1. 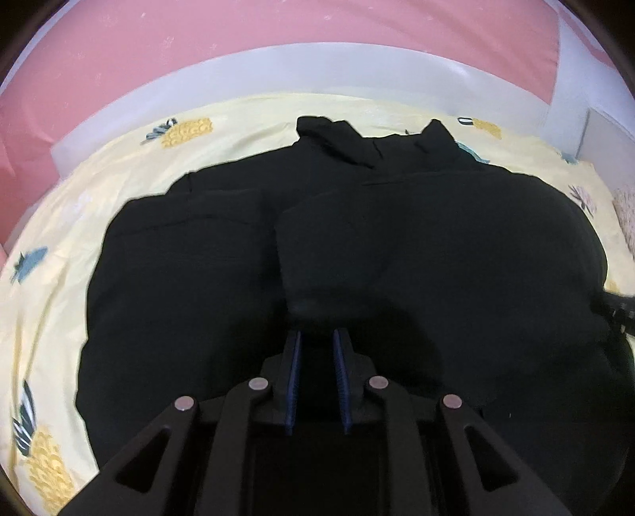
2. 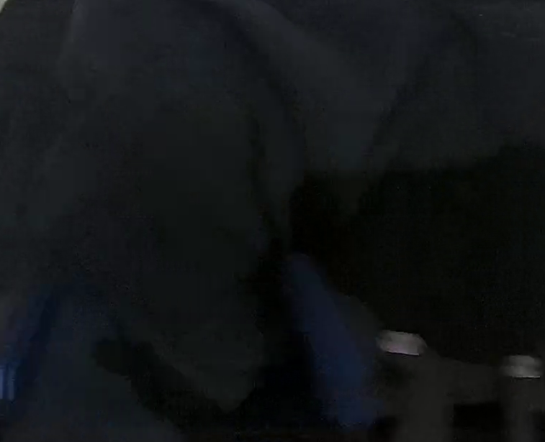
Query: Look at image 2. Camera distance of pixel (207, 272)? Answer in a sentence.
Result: Seen from the camera, pixel (207, 272) lies at a depth of 13.3 cm.
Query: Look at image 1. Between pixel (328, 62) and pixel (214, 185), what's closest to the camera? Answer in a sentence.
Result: Pixel (328, 62) and pixel (214, 185) differ in depth, and the closer of them is pixel (214, 185).
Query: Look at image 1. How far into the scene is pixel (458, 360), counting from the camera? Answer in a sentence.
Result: As far as I can tell, pixel (458, 360) is 11.2 cm from the camera.
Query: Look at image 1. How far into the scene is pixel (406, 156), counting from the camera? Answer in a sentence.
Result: The distance from the camera to pixel (406, 156) is 22.5 cm.
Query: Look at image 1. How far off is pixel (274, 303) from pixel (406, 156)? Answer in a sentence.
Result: Going straight from pixel (406, 156) to pixel (274, 303) covers 20.6 cm.
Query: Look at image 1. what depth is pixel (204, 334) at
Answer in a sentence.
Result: From the lens, pixel (204, 334) is about 11.8 cm away.
